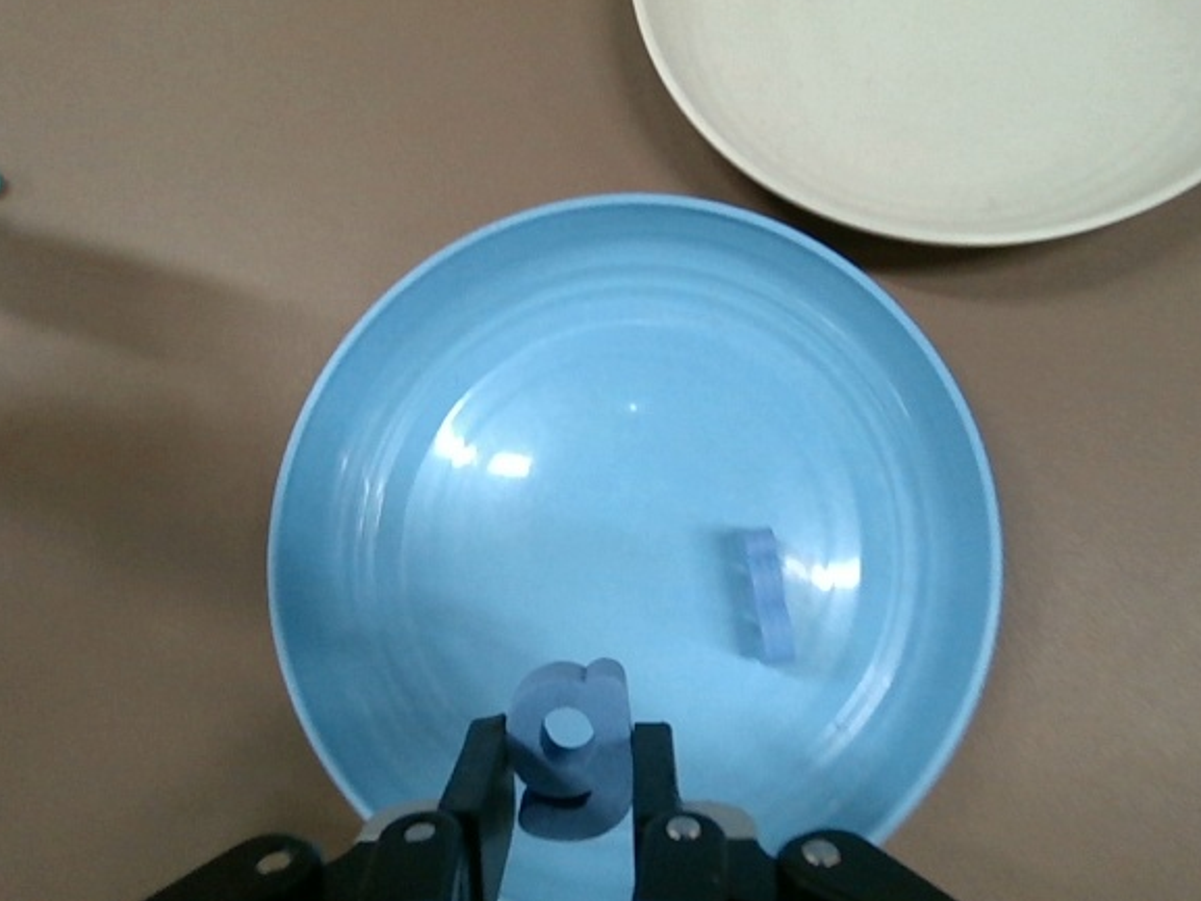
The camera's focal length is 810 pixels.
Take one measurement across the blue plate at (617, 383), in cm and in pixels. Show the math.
True span ≈ 19.6 cm
Edges: (277, 487), (999, 543)
Span in the image = √((999 - 277)² + (543 - 487)²) = 724 px
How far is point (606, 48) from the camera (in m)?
0.267
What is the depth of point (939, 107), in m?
0.246
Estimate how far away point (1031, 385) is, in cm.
23.6
